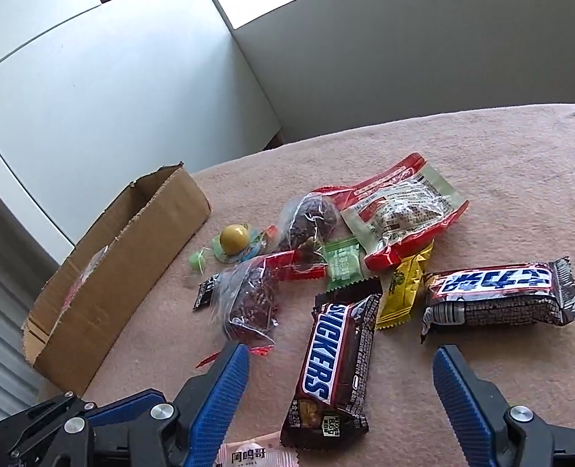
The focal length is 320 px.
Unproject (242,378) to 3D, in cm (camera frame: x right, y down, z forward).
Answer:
(-1.7, 5.1, 10.6)

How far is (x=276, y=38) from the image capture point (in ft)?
2.306

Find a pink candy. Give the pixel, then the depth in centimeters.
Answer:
[256,463], 12.5 centimeters

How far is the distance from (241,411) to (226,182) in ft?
0.959

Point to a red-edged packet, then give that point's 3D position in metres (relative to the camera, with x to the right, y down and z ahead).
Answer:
[404, 213], at (0.071, -0.013, 0.188)

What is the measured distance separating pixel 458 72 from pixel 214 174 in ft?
1.855

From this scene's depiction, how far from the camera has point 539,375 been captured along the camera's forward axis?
9.3 cm

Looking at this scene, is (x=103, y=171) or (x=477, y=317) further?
(x=103, y=171)

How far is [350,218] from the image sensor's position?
22.4 centimetres

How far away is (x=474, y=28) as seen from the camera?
49.5cm

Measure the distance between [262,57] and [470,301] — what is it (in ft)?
2.678

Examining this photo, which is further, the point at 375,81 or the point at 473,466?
the point at 375,81

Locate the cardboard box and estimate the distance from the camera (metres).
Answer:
(126,268), 0.277 metres

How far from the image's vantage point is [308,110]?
2.698 feet

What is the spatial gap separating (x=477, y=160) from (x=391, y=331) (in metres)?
0.154

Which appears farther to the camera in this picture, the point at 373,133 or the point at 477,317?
the point at 373,133

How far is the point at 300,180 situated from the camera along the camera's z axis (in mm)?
307

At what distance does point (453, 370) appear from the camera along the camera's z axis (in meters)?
0.084

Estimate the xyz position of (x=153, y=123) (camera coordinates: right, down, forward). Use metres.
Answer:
(-0.260, -0.212, 0.558)

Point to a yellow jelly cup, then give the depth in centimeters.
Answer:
(235, 238), 26.6 centimeters

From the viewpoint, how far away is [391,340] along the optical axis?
0.145 m
